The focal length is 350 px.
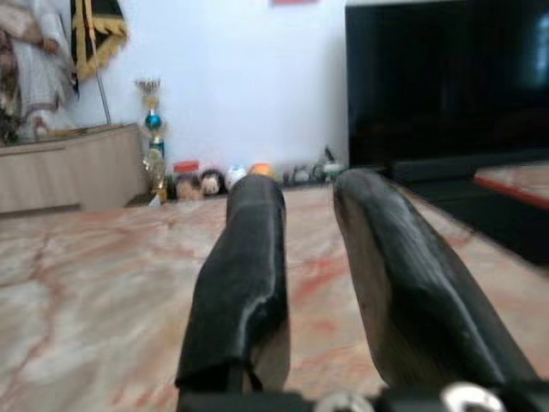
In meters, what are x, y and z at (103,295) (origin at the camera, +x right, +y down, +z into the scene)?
(-0.226, 0.121, 0.456)

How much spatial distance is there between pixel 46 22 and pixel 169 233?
0.955 meters

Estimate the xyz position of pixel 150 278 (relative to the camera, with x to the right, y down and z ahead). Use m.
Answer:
(-0.176, 0.105, 0.492)

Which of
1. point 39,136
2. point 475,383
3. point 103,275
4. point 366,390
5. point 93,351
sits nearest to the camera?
point 475,383

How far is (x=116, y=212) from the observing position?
0.818 meters

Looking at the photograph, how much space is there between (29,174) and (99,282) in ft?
1.985

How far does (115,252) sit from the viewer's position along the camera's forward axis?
0.590 metres

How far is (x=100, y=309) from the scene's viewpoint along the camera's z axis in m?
0.425

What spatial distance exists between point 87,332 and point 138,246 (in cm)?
23.7

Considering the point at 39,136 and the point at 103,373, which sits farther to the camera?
the point at 39,136

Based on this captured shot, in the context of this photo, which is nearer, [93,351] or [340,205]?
[340,205]

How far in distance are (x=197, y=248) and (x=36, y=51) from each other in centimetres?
101.4

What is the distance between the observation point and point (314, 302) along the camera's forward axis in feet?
1.311

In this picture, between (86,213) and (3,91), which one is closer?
(86,213)

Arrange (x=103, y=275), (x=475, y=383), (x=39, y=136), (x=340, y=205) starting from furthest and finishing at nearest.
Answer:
(x=39, y=136) > (x=103, y=275) > (x=340, y=205) > (x=475, y=383)

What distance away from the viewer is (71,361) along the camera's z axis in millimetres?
340

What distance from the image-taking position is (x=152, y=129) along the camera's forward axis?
4.745 feet

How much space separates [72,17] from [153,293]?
4.234 ft

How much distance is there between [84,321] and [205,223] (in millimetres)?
321

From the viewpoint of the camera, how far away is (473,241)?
0.514 meters

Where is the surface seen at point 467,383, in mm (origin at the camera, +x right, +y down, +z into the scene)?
(34, 31, 60)

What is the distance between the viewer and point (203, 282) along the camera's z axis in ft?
0.228

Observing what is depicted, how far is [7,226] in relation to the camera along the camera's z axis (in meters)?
0.782
